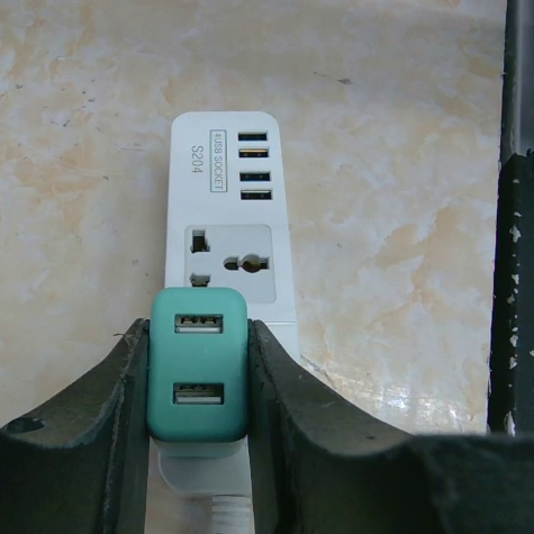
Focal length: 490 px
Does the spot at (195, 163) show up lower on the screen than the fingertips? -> Nope.
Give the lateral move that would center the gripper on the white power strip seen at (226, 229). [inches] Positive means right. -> 0.4
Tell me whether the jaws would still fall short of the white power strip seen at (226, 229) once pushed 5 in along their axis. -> Nope.
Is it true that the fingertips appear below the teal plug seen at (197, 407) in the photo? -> Nope.
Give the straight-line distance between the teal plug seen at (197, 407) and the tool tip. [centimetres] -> 3.6
